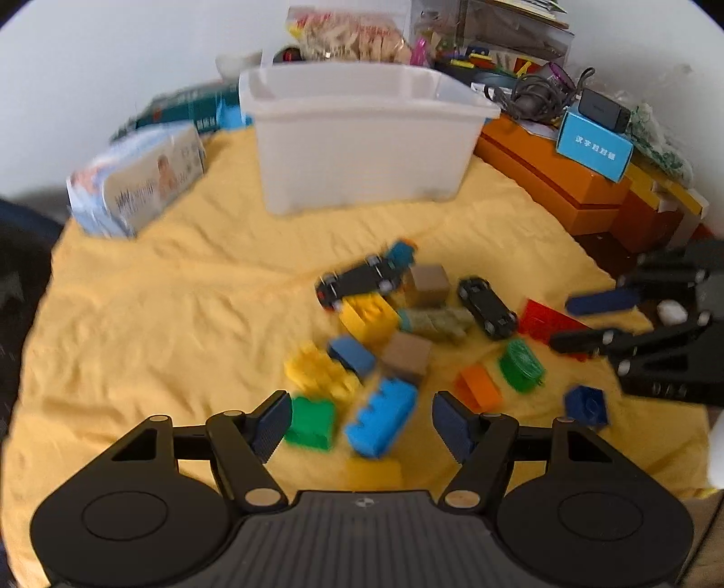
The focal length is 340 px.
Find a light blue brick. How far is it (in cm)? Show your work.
Pixel: (383, 421)
Edges: (357, 454), (403, 380)
Span in the image = sqrt((403 - 357)**2 + (454 - 380)**2) = 87 px
Actual span ~ 5.4 cm
Distance = focal length * actual span / span in the image = 340 * 5.4 / 87 = 21.1 cm
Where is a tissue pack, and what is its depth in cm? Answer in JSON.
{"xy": [136, 181], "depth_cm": 28.4}
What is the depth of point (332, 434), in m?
0.19
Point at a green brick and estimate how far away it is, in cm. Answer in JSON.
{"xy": [312, 423], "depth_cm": 18.3}
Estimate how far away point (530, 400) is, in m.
0.22
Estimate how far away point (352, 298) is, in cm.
25.3
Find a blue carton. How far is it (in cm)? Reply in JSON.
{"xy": [593, 147], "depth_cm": 31.1}
